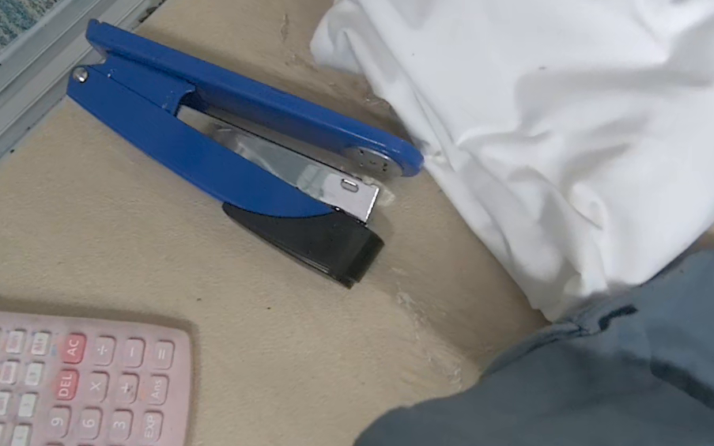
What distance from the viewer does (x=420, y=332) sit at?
0.239 metres

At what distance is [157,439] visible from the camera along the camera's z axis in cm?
21.9

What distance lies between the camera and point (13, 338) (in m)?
0.221

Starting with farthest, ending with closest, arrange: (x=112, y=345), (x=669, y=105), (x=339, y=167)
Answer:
1. (x=339, y=167)
2. (x=112, y=345)
3. (x=669, y=105)

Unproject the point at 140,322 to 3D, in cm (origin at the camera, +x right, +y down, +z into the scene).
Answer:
(-9.1, 4.0, 23.8)

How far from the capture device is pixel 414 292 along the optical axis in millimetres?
244

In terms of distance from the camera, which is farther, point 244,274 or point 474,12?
point 244,274

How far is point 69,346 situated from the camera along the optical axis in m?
0.223

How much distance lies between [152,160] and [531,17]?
7.05 inches

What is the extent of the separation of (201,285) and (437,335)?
0.351 ft

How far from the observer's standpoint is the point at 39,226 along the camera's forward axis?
0.247 metres

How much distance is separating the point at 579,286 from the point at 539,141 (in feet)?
0.200

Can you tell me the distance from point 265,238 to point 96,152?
0.093 meters

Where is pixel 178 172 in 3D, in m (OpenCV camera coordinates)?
(-0.073, -0.020, 0.229)

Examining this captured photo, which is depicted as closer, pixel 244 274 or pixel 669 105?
pixel 669 105

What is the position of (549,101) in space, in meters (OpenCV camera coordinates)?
(0.084, -0.050, 0.224)

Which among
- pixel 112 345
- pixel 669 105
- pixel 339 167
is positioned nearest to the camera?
pixel 669 105

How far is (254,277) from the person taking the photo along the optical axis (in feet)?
0.800

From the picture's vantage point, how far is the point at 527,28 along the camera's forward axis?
21.7 centimetres

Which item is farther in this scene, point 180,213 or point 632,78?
point 180,213

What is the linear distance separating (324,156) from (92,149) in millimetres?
106

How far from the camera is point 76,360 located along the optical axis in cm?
22.2

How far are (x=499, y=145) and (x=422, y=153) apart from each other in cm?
3.4
